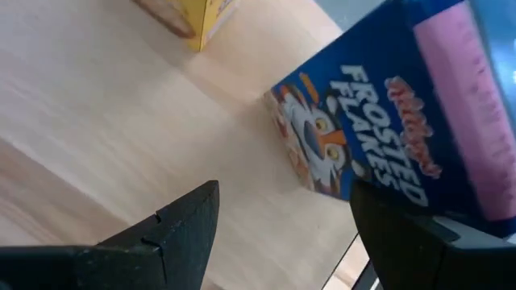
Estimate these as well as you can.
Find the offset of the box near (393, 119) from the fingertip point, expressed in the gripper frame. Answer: right: 0.028 m, up: 0.036 m, back: 0.021 m
